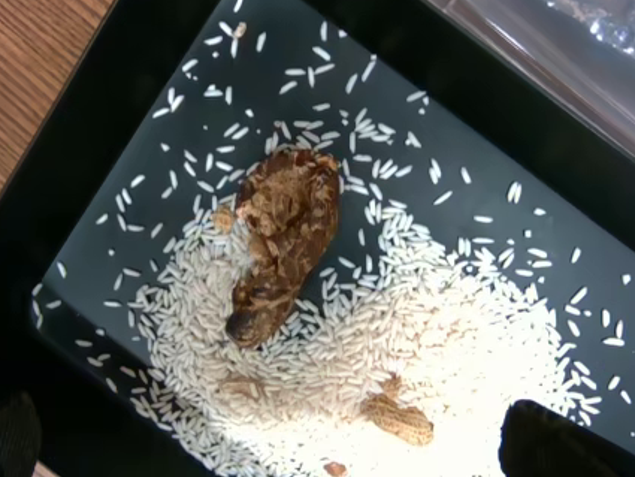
[INFO] depth to the spot at pixel (298,408): 18.5 cm
[INFO] Euclidean the spot at pixel (298,408)–the spot at pixel (233,262): 6.2 cm
[INFO] the spot at pixel (214,178) vs the spot at pixel (257,319) farther: The spot at pixel (214,178)
[INFO] the spot at pixel (120,438) camera distance: 18.0 cm
[INFO] the spot at pixel (233,262) vs the spot at pixel (284,220) nearer: The spot at pixel (284,220)
[INFO] depth to the spot at pixel (377,426): 18.4 cm
